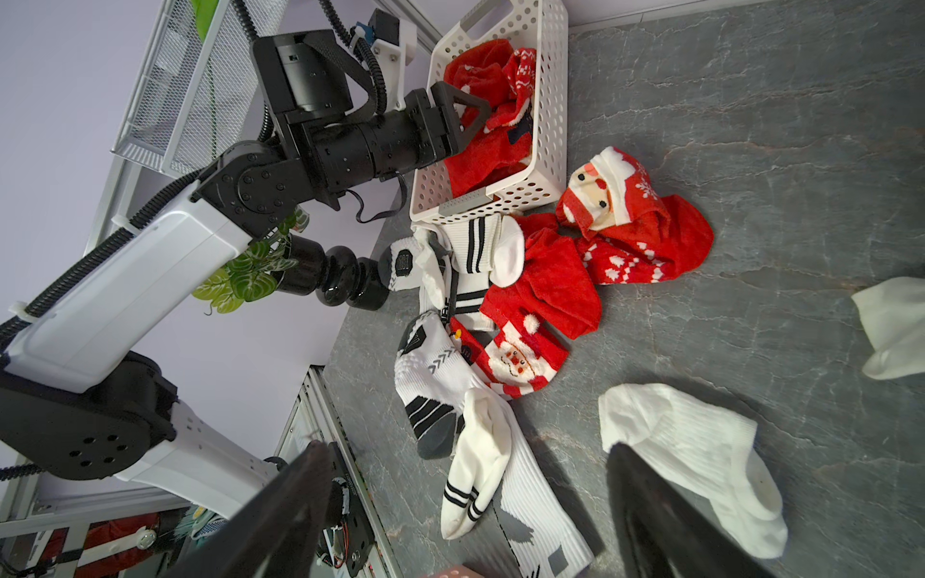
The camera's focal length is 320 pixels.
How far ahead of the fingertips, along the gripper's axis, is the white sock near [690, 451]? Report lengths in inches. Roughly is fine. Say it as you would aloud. Four inches.
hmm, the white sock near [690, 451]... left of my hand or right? Right.
